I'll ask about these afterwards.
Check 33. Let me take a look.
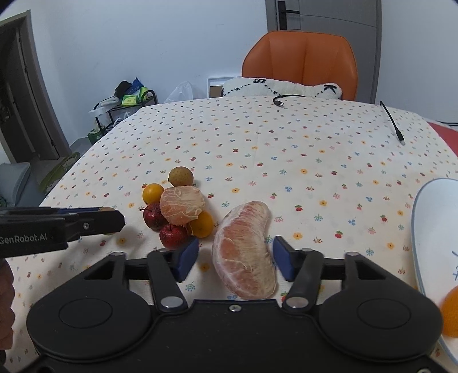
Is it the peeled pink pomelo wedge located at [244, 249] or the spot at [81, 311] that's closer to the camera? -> spot at [81, 311]
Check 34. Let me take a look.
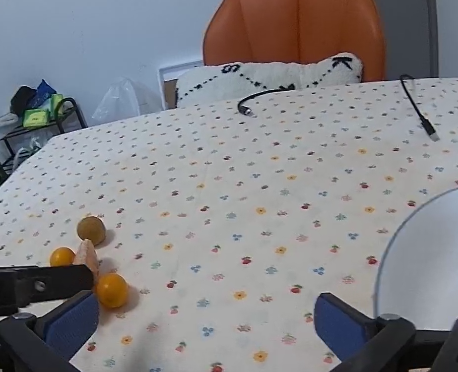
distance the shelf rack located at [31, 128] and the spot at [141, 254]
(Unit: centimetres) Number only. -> 174.6
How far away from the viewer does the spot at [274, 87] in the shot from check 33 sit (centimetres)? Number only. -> 72.9
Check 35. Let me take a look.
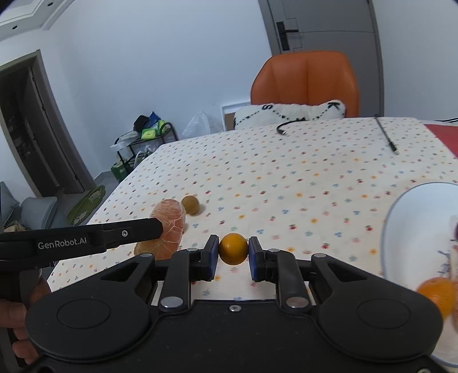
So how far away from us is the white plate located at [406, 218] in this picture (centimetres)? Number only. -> 16.3
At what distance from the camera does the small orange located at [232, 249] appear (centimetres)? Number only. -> 12.8
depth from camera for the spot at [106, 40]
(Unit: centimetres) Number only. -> 142.0
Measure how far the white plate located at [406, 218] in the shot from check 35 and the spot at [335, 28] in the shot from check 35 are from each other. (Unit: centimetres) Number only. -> 164.4
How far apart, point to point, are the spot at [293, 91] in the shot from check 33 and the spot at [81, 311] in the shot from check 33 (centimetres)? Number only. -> 81.6
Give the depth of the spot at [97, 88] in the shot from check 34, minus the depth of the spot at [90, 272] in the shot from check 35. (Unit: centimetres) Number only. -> 158.9
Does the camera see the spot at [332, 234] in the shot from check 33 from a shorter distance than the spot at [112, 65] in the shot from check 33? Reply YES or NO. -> YES.
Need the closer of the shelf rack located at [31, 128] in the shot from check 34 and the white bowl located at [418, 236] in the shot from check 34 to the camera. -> white bowl
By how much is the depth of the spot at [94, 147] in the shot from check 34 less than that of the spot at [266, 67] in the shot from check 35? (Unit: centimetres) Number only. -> 33.8
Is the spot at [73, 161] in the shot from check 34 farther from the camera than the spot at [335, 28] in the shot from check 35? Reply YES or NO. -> NO.
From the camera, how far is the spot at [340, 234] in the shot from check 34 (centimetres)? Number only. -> 26.5
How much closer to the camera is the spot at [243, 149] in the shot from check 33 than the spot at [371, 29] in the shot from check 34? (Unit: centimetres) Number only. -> 42.9
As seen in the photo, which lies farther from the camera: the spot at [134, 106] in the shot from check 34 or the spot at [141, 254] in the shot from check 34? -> spot at [134, 106] in the shot from check 34
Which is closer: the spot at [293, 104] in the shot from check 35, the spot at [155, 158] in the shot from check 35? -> spot at [155, 158] in the shot from check 35
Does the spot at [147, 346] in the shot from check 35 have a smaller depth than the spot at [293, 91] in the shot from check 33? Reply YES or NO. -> YES.
